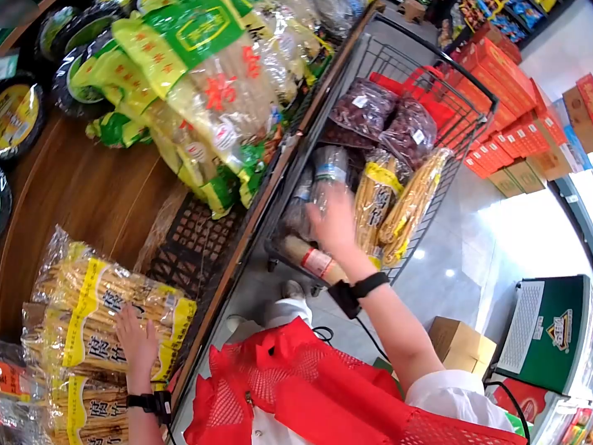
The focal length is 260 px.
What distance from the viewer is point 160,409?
1.079 ft

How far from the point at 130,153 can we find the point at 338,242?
572 millimetres

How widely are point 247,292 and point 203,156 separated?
97.6 cm

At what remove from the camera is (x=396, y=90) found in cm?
75.8

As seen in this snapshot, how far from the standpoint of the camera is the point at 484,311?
1531 mm

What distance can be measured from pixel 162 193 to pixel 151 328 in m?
0.380

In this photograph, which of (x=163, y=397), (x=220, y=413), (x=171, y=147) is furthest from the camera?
(x=171, y=147)

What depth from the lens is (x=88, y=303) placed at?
39.0 cm

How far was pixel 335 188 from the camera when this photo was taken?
18.35 inches

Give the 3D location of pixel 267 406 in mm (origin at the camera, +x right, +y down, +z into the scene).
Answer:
(-38, 256, 291)

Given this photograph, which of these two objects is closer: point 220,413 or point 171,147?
point 220,413

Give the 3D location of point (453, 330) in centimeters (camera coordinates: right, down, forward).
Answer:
(92.6, 59.8, 119.4)

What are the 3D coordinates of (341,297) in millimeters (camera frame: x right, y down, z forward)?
(79, 126, 421)

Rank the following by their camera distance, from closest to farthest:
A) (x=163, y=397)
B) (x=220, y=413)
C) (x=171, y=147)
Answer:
(x=220, y=413) → (x=163, y=397) → (x=171, y=147)

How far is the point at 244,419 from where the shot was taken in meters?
0.263

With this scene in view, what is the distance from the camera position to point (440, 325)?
53.57 inches

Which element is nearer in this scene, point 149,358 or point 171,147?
point 149,358

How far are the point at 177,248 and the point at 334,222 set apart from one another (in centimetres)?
44.3

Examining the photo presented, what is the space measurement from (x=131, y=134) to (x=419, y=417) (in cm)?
61.4

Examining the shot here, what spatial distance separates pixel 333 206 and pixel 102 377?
676 millimetres

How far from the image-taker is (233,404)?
0.976 feet

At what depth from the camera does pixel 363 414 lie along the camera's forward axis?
0.194 meters
